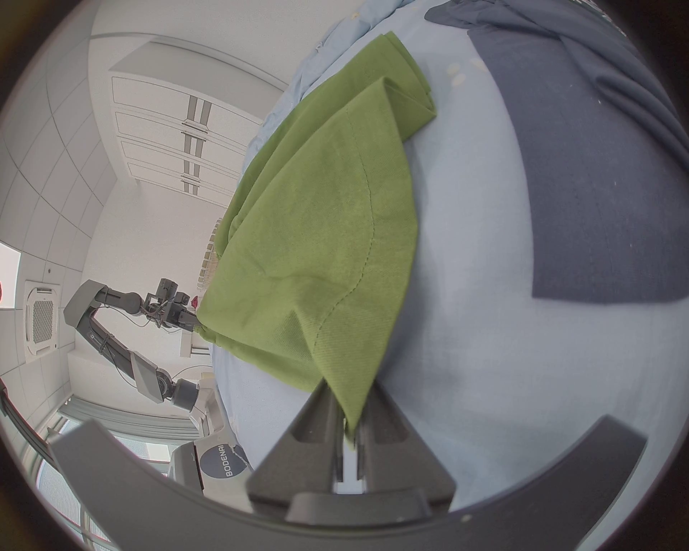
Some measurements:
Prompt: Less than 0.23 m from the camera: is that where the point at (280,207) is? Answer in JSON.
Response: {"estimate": true}

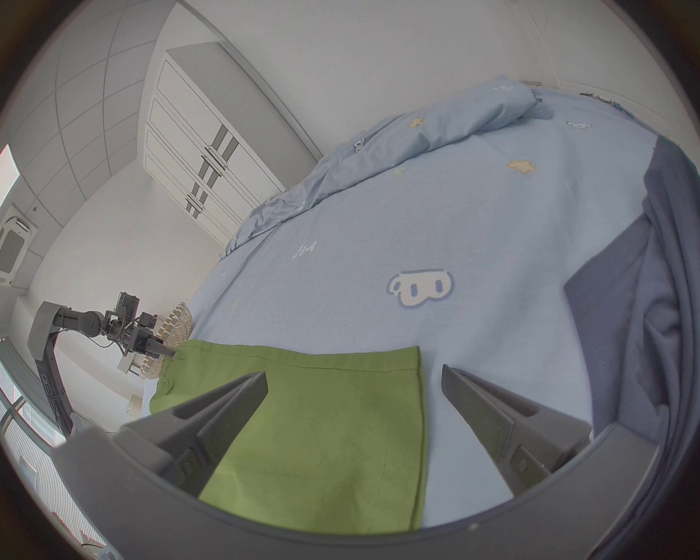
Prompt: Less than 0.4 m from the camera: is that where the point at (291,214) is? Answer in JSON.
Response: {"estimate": false}

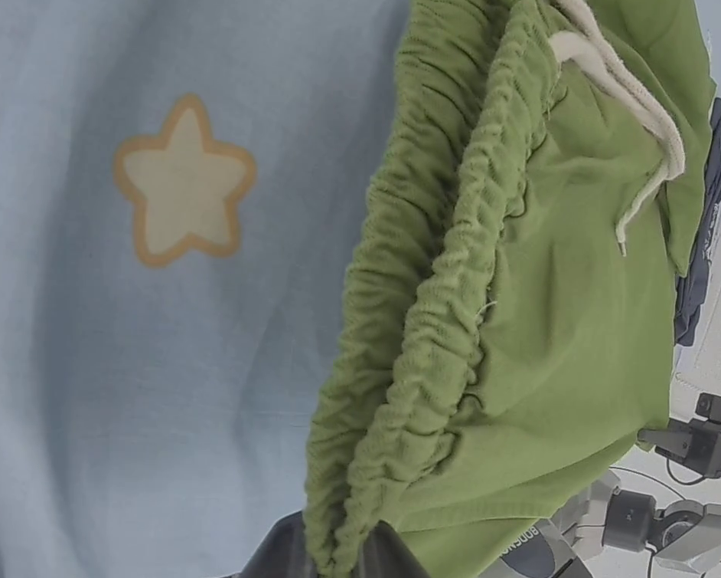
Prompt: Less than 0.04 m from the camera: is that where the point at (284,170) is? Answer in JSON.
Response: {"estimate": false}

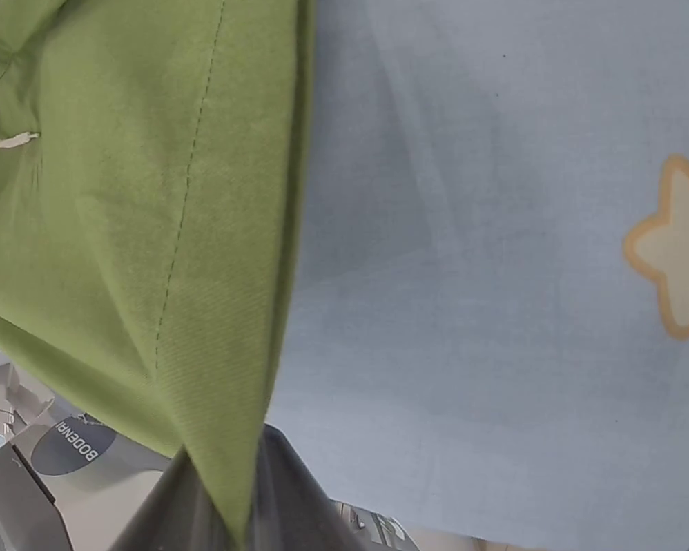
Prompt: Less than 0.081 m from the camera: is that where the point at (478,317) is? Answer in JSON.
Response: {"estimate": false}

